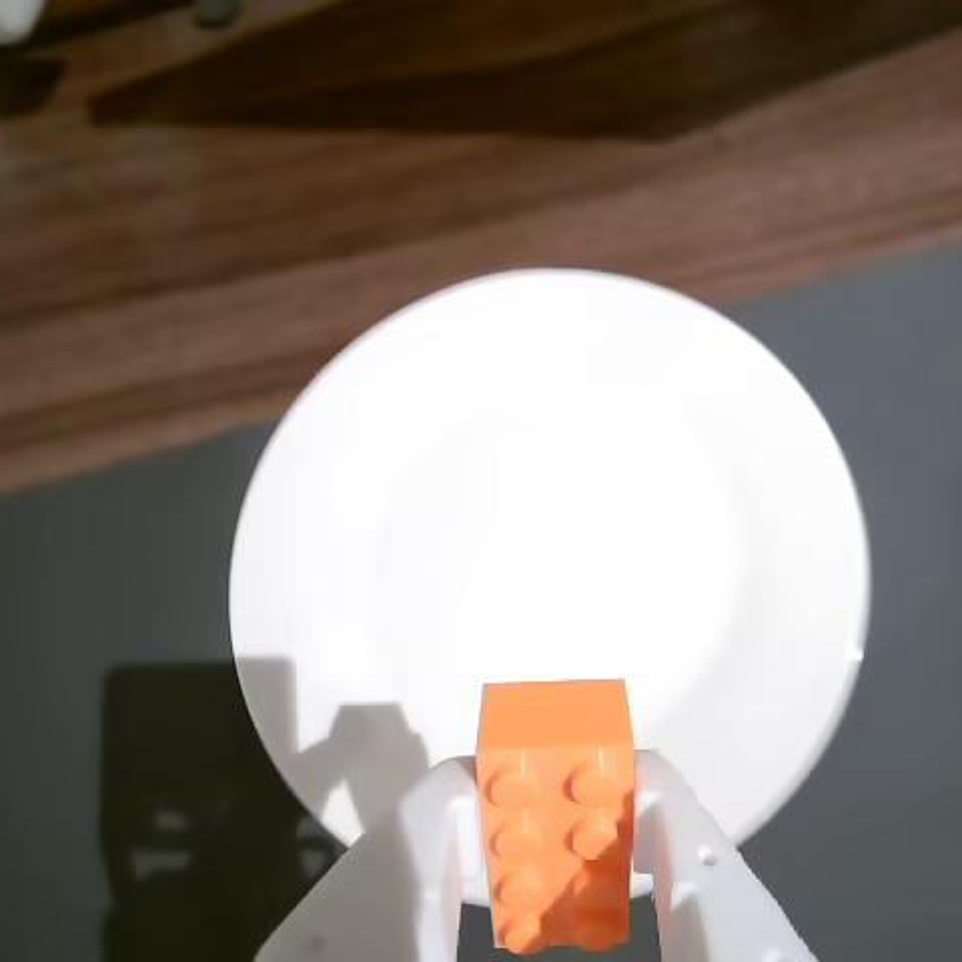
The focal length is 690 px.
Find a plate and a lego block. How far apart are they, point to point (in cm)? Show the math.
Plate: pixel (546, 502), depth ~ 21.3 cm
Lego block: pixel (558, 810), depth ~ 8.7 cm
Gap across the image ~ 4.3 cm
Depth gap = 21.3 - 8.7 = 12.6 cm
Total distance = sqrt(gap across the image**2 + depth gap**2) = sqrt(4.3**2 + 12.6**2) = 13.3 cm
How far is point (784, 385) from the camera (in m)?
0.205
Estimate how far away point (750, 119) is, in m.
0.266
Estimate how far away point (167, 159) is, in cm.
29.6
